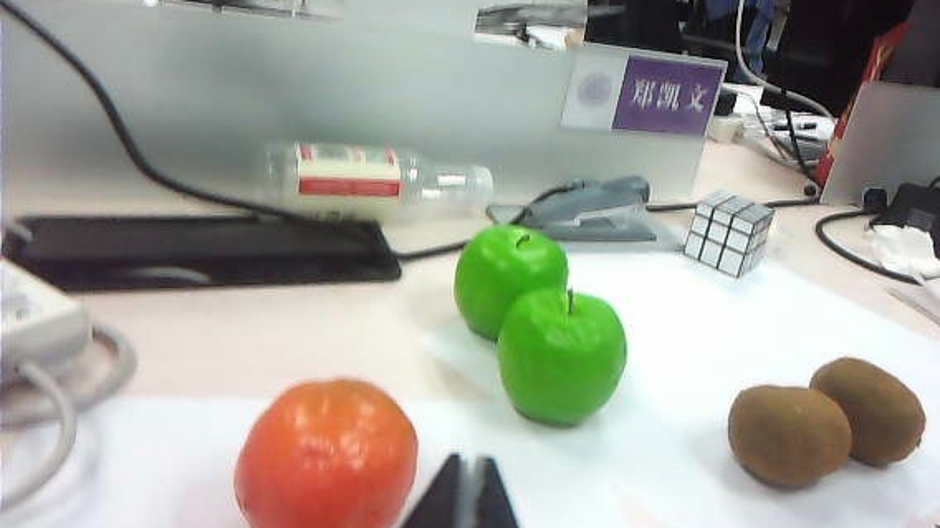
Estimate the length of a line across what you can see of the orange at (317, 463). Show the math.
True span ≈ 7.5 cm
Endpoints: (237, 463), (416, 463)
Span in the image = 416 - 237 = 179 px
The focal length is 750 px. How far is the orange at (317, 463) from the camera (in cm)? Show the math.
Depth = focal length × true span / span in the image = 750 × 7.5 / 179 = 31.4 cm
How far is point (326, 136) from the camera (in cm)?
66.7
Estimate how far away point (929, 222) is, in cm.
89.2
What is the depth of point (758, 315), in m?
0.641
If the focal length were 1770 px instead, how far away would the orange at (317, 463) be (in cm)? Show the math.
Depth = focal length × true span / span in the image = 1770 × 7.5 / 179 = 74.2 cm
